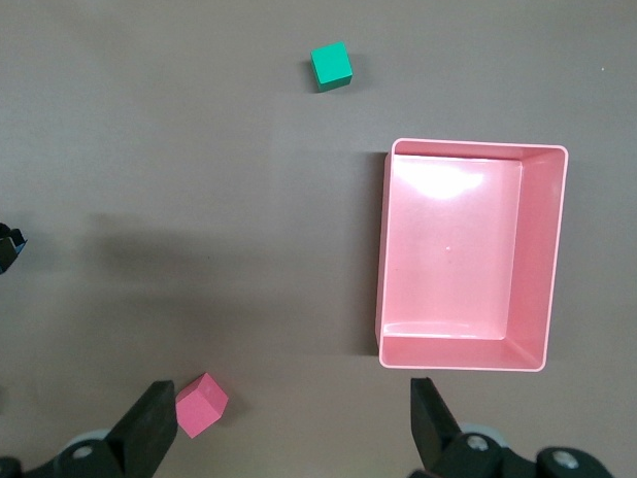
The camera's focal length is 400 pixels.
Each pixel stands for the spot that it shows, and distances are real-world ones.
The point at (96,48) lies at a distance from the point at (346,447) of about 0.77 meters.
The z-distance from the camera to the point at (522,141) is 0.63 meters.
From the lens, the point at (574,446) is about 0.69 meters away.
The estimated distance from the point at (76,430) to the point at (483,192) is 0.80 meters.
Straight-line distance, the point at (574,446) to the point at (522,141): 0.54 meters.
In this image, the depth of the point at (346,447) is roughly 0.69 meters.
